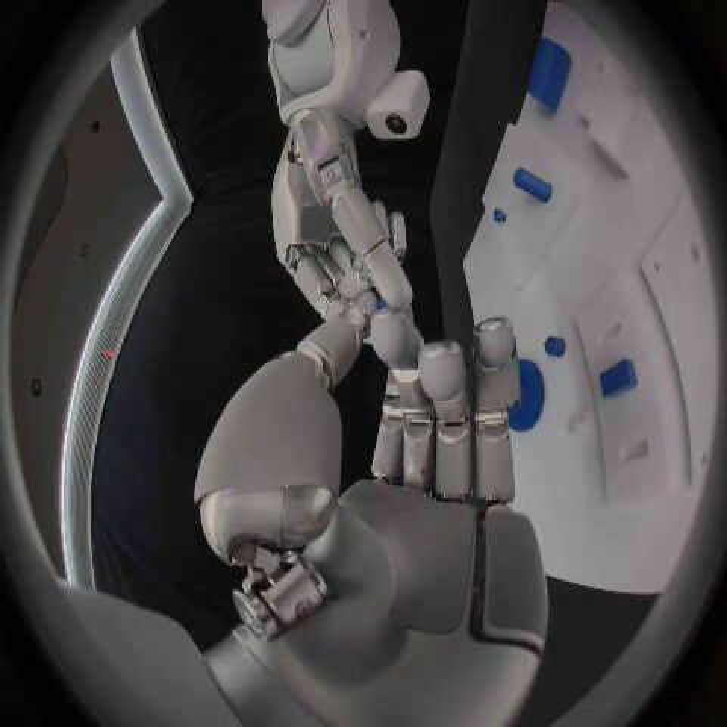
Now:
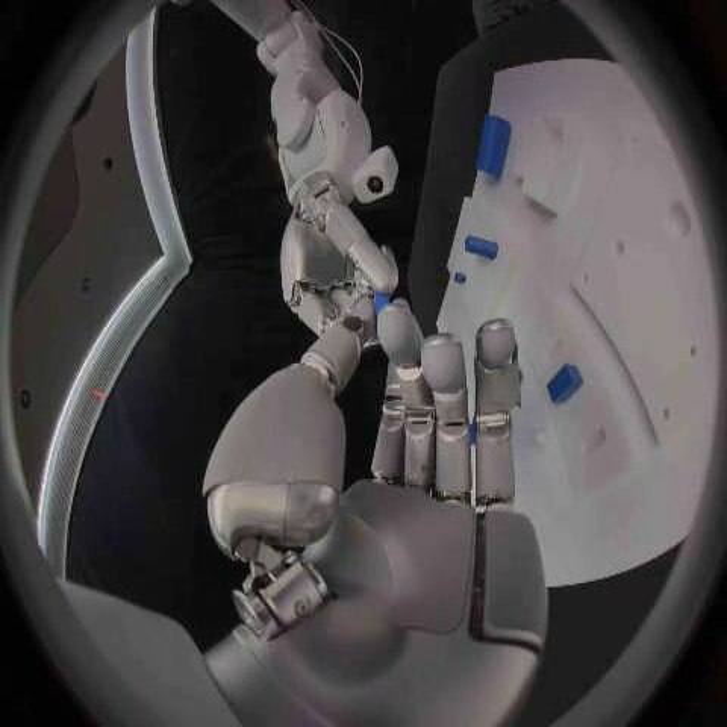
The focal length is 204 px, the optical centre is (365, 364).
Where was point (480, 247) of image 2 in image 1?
[529, 184]
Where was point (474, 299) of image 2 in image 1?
[516, 246]
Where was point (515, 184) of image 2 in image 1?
[577, 123]
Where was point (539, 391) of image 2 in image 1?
[587, 376]
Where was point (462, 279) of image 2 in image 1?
[503, 218]
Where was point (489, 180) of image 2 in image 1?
[542, 110]
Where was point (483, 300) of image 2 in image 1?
[527, 248]
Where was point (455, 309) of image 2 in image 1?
[488, 250]
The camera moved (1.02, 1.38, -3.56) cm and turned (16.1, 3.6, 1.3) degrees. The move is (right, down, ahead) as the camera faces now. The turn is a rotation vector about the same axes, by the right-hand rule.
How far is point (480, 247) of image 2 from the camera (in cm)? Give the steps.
Match in image 1: (529, 184)
Lens distortion: too large to triangulate
Depth by eye ≈ 19.6 cm
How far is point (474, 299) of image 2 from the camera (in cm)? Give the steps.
Match in image 1: (516, 246)
Lens distortion: too large to triangulate
Depth by eye ≈ 26.7 cm
